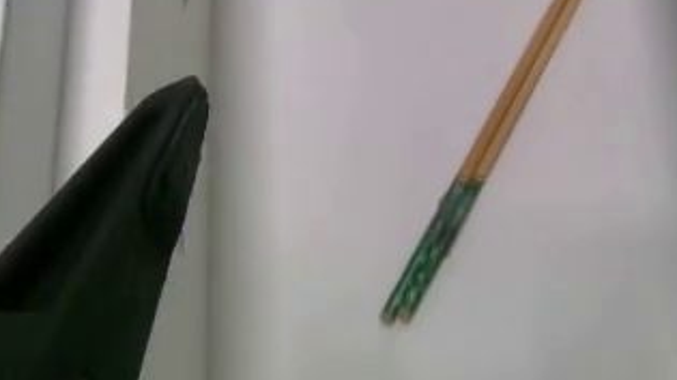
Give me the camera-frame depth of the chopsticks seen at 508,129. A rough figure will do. 34 centimeters
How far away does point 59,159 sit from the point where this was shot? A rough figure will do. 19 centimeters
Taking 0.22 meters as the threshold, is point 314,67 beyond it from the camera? yes
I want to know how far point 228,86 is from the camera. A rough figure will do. 35 centimeters
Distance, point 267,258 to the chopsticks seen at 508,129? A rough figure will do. 13 centimeters
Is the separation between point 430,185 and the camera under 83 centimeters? yes
